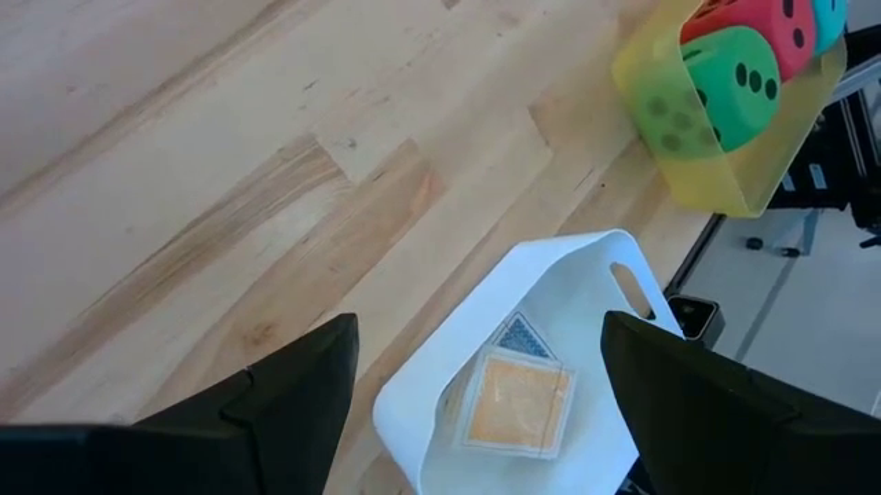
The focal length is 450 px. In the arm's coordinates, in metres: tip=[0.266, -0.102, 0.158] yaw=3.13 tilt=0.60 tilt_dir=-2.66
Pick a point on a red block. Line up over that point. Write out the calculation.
Red block: at (788, 41)
Going straight down, the gripper lands at: (307, 266)
Offset right in the image ~ 0.372 m
Offset up in the image ~ 0.170 m
Image right, in the arm's axes = (cos(yaw), sin(yaw)) = (cos(3.13), sin(3.13)) = (-1.000, 0.012)
Image up, in the arm's axes = (-sin(yaw), cos(yaw)) = (-0.012, -1.000)
Move = offset right * image right + offset up * image up = 0.372 * (-1.000, 0.012) + 0.170 * (-0.012, -1.000) = (-0.374, -0.166) m
Target = tip + move = (0.266, -0.102) + (-0.374, -0.166) = (-0.108, -0.268) m
Length of the move = sqrt((-0.374)**2 + (-0.166)**2) = 0.409 m
Lined up before moving (within 0.02 m)? 0.409 >= 0.02, so no
